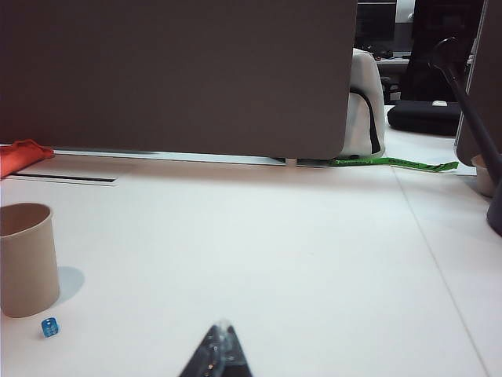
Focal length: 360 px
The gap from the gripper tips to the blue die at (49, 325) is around 298 mm.
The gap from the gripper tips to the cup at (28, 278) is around 314 mm.
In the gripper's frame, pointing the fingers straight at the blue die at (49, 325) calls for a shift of 178 mm to the left and 191 mm down.
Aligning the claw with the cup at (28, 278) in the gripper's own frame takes 205 mm to the left and 164 mm down.
